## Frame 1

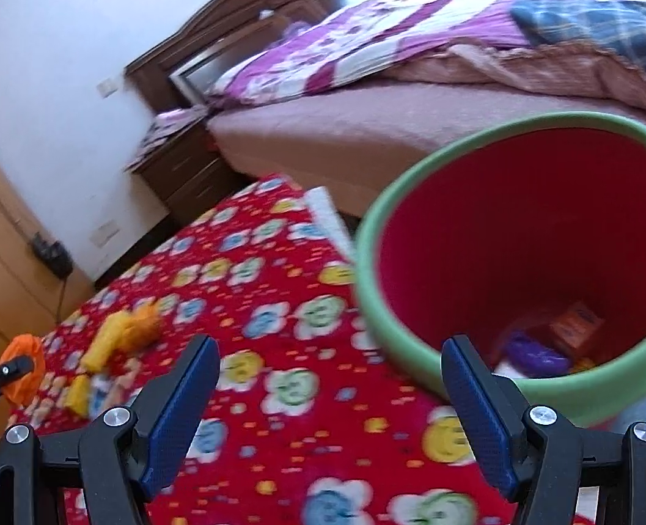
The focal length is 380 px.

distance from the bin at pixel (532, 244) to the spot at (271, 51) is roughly 69 inches
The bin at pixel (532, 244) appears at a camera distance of 13 inches.
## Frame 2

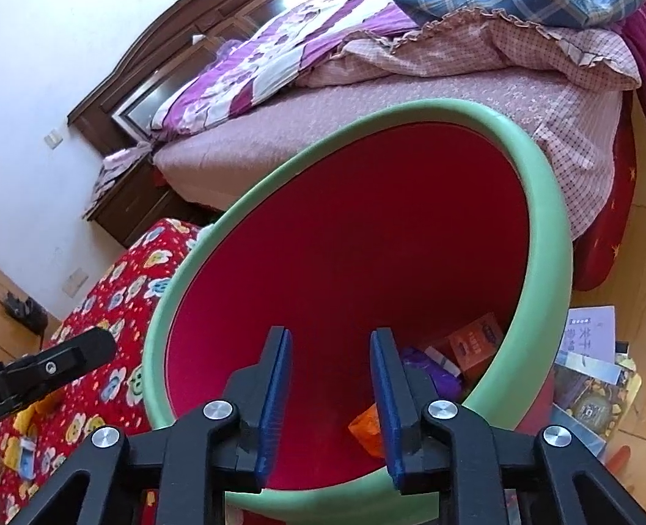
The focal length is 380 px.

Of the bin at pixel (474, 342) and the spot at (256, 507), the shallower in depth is the spot at (256, 507).
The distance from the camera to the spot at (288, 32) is 66 inches.
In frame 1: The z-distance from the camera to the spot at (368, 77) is 40 inches.
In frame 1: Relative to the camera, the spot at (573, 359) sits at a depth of 13 inches.
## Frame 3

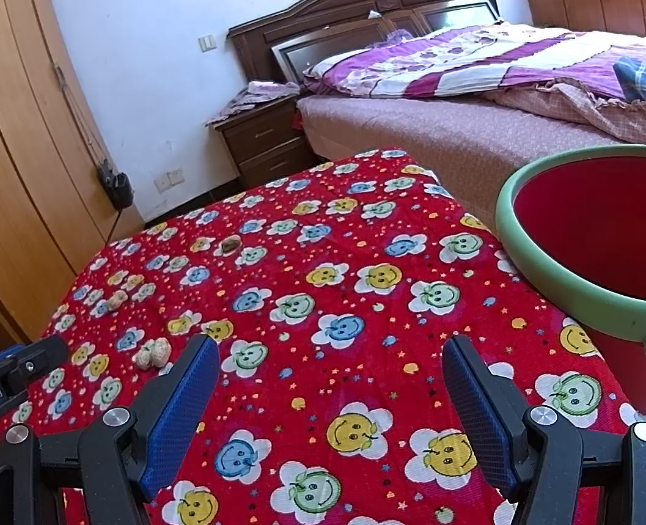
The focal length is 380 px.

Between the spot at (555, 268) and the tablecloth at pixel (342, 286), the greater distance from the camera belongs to the tablecloth at pixel (342, 286).
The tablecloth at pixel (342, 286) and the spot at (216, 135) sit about 80 inches from each other.
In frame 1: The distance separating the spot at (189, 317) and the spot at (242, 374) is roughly 5 inches.
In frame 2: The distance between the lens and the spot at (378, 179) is 10 inches.
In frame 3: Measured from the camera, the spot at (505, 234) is 10 inches away.
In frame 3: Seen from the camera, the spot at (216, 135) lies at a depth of 81 inches.
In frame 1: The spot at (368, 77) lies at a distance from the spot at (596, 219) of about 36 inches.
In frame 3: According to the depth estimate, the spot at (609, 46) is 42 inches from the camera.
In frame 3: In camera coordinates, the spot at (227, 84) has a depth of 77 inches.
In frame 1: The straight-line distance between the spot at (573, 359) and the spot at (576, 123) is 9 inches.
